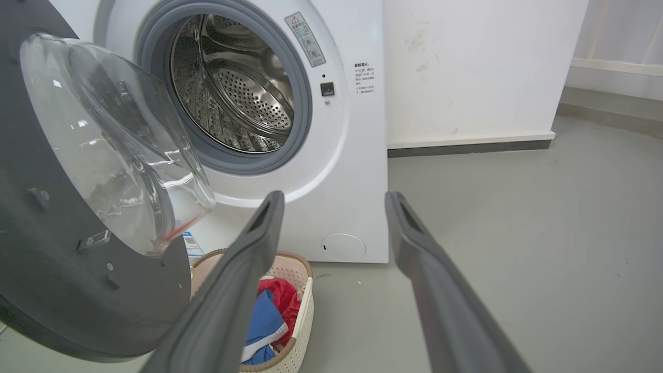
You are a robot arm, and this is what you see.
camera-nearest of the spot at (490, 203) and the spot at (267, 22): spot at (267, 22)
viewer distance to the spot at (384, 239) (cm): 61
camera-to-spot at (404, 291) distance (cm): 63
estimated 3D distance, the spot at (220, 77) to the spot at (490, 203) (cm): 98
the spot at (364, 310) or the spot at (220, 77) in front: spot at (364, 310)
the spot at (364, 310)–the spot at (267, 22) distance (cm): 62
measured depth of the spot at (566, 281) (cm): 58
